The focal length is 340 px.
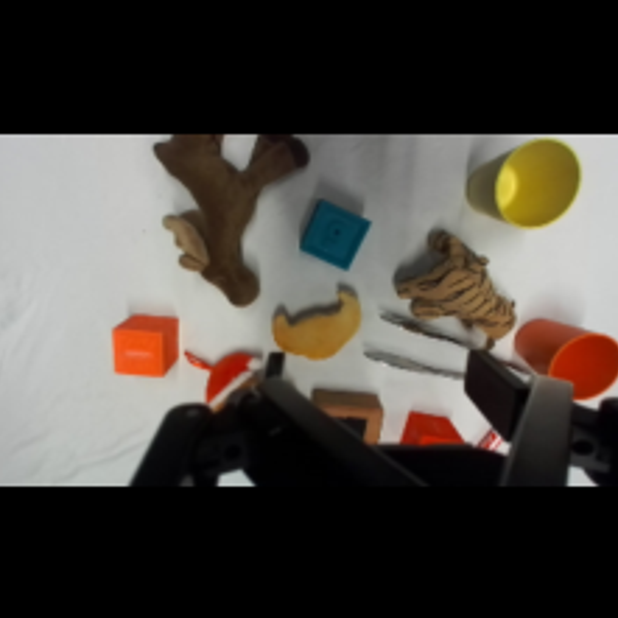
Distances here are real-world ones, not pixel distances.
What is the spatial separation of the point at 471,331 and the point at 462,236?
11.4cm

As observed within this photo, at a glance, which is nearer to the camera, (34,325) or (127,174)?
(127,174)

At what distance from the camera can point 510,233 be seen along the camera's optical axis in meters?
0.40

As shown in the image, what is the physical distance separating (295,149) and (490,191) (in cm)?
19.8

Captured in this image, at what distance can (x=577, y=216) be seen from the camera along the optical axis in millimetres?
400

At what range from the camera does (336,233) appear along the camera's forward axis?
1.161 ft

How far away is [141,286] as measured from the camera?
411mm

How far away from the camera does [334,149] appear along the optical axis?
14.78 inches

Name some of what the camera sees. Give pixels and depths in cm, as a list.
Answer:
- white tabletop (65, 278): 40.7 cm

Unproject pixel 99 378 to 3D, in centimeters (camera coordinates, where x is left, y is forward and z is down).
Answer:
(27.6, 44.3, 9.2)

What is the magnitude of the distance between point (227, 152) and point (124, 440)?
15.92 inches

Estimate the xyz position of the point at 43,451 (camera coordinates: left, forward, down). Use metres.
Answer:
(0.371, 0.469, 0.200)

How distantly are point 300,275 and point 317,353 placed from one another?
0.320 feet

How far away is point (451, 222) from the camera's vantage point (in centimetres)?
40.0

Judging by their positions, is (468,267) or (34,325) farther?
(34,325)

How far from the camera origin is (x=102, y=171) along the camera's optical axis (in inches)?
14.80

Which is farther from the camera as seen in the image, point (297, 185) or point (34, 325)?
point (34, 325)

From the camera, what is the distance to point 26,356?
43.2 cm
